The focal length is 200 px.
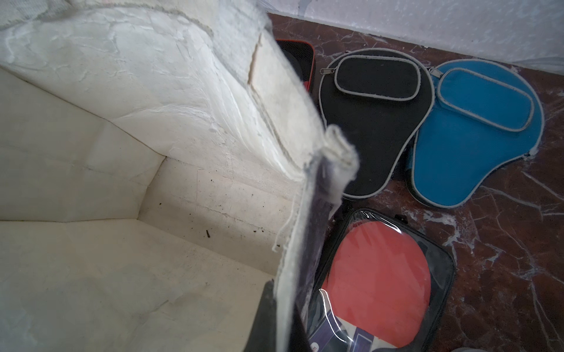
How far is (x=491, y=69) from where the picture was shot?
14.02 inches

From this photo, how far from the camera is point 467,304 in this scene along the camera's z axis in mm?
308

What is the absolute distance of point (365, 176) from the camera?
1.085ft

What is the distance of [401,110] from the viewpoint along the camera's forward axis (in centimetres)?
34.6

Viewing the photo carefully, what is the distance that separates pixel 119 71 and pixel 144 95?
0.029 metres

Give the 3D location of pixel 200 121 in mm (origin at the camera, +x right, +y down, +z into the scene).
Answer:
(-81, -56, 213)

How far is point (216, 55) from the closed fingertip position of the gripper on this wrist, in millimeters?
112

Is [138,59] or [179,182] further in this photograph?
[179,182]

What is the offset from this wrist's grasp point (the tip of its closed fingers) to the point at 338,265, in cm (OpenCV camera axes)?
(10.0, 8.1, 22.1)

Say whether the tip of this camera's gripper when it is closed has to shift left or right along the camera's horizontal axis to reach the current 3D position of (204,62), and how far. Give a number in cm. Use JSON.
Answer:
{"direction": "left", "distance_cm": 4.2}

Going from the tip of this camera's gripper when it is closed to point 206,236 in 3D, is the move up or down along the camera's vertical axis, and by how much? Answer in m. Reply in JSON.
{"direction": "down", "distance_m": 0.047}

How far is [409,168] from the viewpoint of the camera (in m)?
0.341

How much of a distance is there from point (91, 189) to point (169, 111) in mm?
176

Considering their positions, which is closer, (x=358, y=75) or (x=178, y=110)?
(x=178, y=110)

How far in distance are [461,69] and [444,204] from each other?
9.17 inches

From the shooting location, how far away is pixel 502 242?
322mm

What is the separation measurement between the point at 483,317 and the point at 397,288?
0.452ft

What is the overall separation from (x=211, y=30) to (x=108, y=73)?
0.142 meters

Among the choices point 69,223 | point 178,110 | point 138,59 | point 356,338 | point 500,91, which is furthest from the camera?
point 500,91

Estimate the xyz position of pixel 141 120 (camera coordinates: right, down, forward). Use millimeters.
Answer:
(-171, -68, 253)

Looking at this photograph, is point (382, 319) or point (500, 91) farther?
point (500, 91)

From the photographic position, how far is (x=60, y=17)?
0.128 metres

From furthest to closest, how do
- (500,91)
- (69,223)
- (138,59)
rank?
(500,91) > (69,223) > (138,59)

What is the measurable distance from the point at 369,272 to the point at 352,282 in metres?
0.029

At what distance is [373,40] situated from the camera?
0.438 metres

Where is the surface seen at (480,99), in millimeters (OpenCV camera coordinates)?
(352, -124, 339)

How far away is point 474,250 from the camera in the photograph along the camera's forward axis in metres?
0.324
